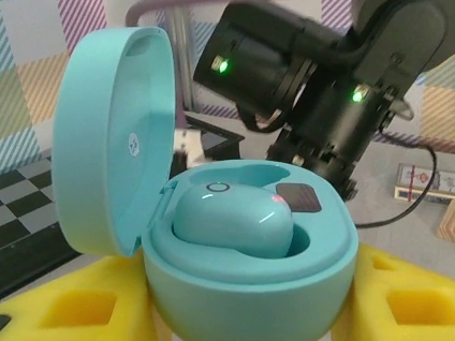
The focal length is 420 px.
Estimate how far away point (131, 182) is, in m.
0.082
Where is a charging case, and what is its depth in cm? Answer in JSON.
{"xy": [238, 306], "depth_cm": 5.9}
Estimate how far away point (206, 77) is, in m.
0.269
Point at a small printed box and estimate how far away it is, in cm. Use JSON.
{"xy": [451, 186], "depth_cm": 50.6}
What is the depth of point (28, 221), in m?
0.448
